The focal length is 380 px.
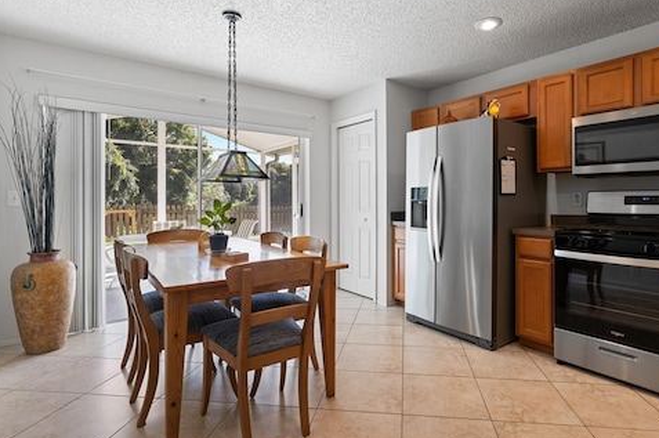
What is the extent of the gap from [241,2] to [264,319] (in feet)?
6.65

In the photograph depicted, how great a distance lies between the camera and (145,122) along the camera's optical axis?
4.17m

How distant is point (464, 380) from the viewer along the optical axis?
2413 millimetres

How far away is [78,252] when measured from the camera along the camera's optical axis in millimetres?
3513

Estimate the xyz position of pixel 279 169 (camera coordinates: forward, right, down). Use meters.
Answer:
(5.14, -0.63, -0.66)

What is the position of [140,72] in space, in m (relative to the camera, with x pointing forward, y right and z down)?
(3.71, -1.73, -1.36)

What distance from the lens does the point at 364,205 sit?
445 centimetres

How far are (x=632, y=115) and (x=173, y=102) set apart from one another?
3881mm

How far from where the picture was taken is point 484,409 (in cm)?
207

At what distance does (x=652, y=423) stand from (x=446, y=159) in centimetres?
215

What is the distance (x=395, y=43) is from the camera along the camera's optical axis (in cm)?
308

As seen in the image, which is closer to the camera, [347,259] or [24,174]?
[24,174]

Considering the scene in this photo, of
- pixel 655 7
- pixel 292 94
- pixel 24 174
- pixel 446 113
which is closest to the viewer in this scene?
pixel 655 7

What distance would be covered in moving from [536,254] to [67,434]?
3.02 metres

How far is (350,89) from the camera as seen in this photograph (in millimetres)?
4379

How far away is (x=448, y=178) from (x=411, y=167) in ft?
1.64

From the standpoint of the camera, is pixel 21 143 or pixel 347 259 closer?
pixel 21 143

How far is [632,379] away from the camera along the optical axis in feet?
7.13

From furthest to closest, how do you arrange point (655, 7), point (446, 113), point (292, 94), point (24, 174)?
point (292, 94) > point (446, 113) > point (24, 174) > point (655, 7)

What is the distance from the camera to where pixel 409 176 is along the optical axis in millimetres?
3585

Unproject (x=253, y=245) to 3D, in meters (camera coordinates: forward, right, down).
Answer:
(3.08, -0.58, 0.20)

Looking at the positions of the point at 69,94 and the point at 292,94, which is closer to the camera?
the point at 69,94

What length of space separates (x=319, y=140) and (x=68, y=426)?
3587 millimetres
